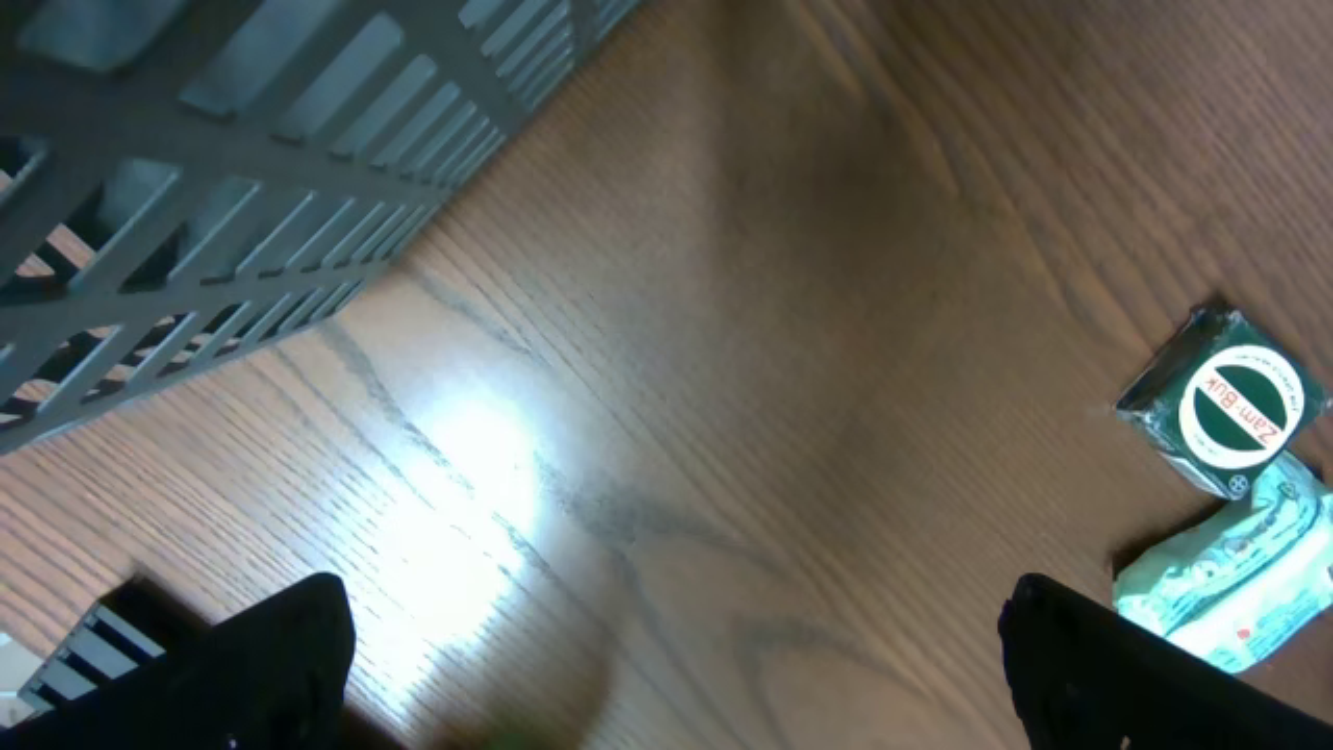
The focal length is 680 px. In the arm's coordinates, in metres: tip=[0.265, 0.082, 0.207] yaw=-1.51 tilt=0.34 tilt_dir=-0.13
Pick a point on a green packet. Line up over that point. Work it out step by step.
Green packet: at (1223, 396)
Spot straight below the gripper: (638, 394)
Gap right in the picture ≈ 0.259 m
Gap up in the picture ≈ 0.003 m
Picture right, in the arm's axes = (cos(yaw), sin(yaw)) = (cos(-1.51), sin(-1.51)) = (0.061, -0.998)
Picture up, in the arm's axes = (-sin(yaw), cos(yaw)) = (0.998, 0.061)
Move = gap right * picture right + gap up * picture up = 0.259 * (0.061, -0.998) + 0.003 * (0.998, 0.061) = (0.019, -0.258) m
Target = tip + move = (0.265, 0.082) + (0.019, -0.258) = (0.284, -0.176) m
Distance to move = sqrt(0.019^2 + (-0.258)^2) = 0.259 m
Lined up to begin with (within 0.02 m)? 0.259 >= 0.02, so no
